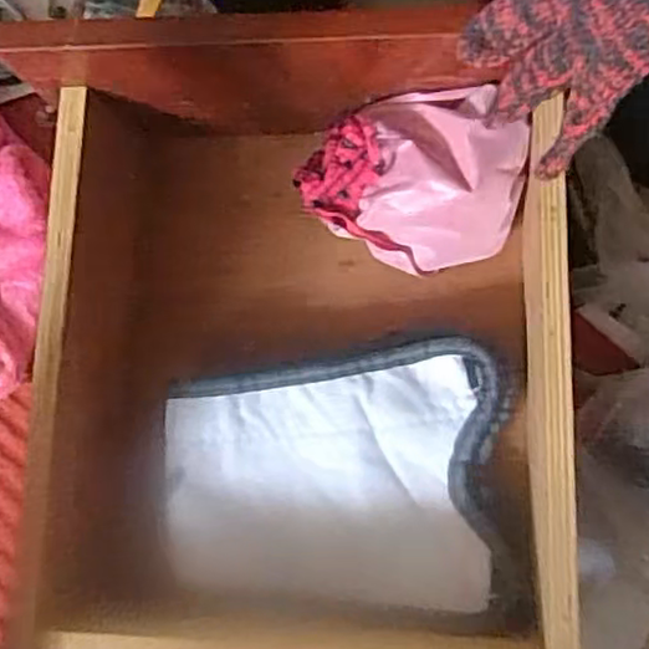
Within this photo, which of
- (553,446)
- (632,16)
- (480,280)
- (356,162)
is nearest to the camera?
(632,16)

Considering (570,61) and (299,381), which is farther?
(299,381)

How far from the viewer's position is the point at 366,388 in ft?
1.465

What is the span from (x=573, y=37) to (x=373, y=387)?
0.214 meters

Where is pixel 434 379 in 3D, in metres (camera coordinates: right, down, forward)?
(0.061, 0.030, 0.445)

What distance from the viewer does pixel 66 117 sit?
0.444 meters

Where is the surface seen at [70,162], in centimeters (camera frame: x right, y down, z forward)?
(-13.8, -8.8, 44.2)

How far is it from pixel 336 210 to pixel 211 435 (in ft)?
0.463

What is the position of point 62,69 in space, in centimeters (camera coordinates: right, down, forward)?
(-14.4, -14.1, 44.6)

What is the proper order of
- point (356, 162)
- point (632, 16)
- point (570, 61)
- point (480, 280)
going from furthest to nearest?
point (480, 280) → point (356, 162) → point (570, 61) → point (632, 16)

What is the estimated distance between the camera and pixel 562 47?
1.034 feet

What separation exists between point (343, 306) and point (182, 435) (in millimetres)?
120

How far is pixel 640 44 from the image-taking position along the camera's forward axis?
0.283 meters

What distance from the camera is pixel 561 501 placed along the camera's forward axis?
37.5 cm

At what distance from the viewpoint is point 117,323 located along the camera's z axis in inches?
19.08

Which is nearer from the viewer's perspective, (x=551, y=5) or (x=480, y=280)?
(x=551, y=5)

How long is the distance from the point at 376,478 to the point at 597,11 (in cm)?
26.3

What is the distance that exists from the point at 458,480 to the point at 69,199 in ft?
0.851

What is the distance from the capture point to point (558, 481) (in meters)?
0.375

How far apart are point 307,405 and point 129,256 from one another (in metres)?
0.141

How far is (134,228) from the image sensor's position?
19.13 inches

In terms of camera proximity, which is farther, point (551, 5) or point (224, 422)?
point (224, 422)

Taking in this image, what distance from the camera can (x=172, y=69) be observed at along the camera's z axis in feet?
1.420
